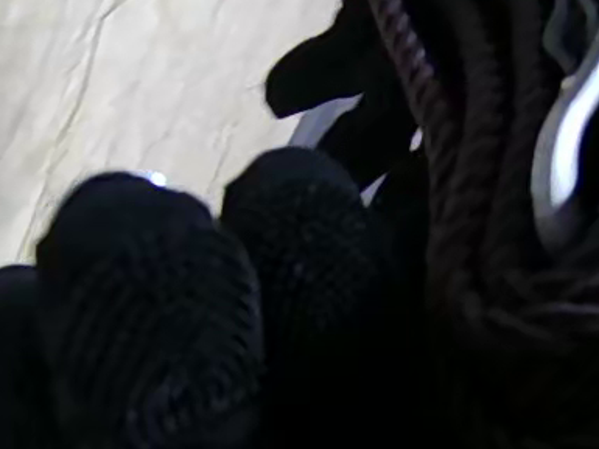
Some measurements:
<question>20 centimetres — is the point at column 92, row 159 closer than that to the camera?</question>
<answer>no</answer>
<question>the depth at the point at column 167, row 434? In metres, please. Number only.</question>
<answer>0.072</answer>
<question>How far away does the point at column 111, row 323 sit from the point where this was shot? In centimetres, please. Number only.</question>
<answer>7.3</answer>
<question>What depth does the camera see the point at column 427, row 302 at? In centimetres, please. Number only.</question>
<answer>9.0</answer>
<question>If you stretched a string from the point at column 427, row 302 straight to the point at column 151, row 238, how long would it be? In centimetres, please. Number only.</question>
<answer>3.1</answer>
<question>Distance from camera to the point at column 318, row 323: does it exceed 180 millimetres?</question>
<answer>no</answer>
